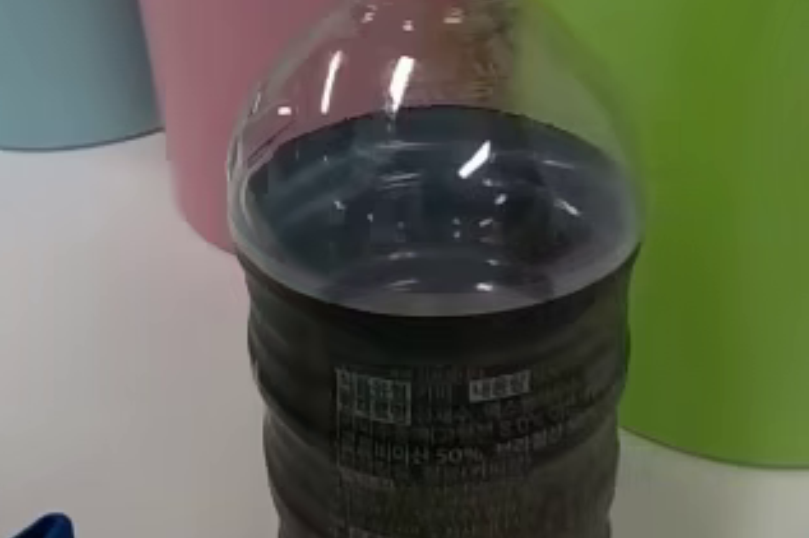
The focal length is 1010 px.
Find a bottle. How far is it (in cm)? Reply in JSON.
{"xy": [437, 251], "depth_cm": 14.1}
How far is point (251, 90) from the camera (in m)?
0.329
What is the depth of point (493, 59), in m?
0.144
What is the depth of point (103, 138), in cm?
45.2
